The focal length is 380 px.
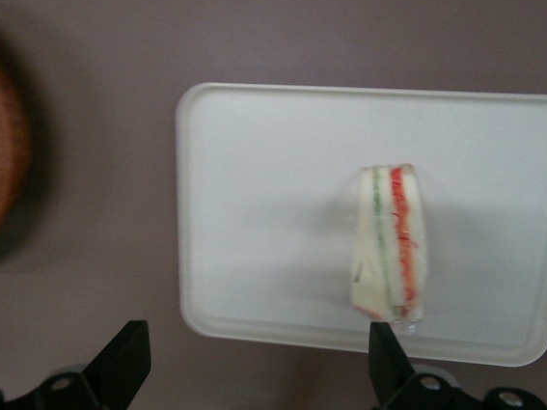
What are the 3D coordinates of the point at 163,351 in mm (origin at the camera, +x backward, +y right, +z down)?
(-441, -128, 172)

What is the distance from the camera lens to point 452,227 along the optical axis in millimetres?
358

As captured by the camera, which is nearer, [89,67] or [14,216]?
[89,67]

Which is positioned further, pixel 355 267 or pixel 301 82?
pixel 355 267

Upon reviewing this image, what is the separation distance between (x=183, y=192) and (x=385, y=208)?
0.679 feet

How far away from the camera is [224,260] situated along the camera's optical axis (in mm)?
404

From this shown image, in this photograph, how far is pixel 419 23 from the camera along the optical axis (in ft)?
1.076

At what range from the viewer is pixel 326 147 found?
362 mm

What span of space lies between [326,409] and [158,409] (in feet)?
0.671

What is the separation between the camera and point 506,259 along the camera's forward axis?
0.356 meters

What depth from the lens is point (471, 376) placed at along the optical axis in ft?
1.270

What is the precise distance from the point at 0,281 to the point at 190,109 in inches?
12.34

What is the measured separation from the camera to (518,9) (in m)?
0.313

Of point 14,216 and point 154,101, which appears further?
point 14,216

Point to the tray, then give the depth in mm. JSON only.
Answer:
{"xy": [259, 192], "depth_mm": 382}

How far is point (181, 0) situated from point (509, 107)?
0.320 meters

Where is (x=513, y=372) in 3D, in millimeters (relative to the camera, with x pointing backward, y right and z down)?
(-379, 252, 176)

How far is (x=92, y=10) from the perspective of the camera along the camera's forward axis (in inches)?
14.65
